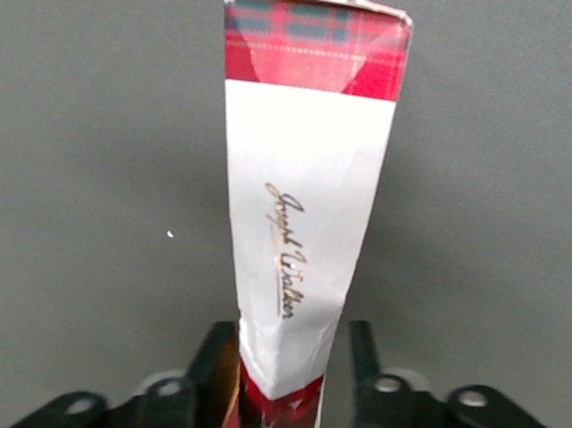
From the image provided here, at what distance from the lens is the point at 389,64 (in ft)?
0.340

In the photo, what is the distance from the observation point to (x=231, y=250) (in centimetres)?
23.8

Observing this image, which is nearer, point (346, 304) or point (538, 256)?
point (538, 256)

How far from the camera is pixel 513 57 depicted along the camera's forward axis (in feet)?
0.617

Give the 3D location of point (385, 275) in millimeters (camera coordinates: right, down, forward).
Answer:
(47, 29, 229)

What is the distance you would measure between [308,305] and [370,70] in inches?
2.36

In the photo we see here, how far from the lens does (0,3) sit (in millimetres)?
219

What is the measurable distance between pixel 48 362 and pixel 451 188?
233mm

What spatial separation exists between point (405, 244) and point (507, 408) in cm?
12.3

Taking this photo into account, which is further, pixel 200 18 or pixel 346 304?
pixel 346 304

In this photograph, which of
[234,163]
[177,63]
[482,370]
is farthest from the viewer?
[482,370]

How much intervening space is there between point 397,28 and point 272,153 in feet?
0.128

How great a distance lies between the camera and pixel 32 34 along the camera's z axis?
0.221 metres

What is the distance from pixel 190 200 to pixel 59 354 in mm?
122

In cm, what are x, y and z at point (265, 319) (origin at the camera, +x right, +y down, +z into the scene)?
(-0.5, 2.7, 12.7)

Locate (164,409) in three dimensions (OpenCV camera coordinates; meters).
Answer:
(-0.027, 0.043, 0.112)

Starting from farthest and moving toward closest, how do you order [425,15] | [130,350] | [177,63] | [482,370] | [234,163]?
[130,350]
[482,370]
[177,63]
[425,15]
[234,163]

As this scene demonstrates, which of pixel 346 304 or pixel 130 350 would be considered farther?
pixel 130 350

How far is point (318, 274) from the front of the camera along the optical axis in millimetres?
122

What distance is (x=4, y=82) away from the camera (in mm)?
231

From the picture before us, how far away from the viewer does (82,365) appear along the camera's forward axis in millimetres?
277

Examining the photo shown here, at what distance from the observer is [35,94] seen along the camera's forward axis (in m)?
0.230

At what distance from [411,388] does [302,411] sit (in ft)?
0.121
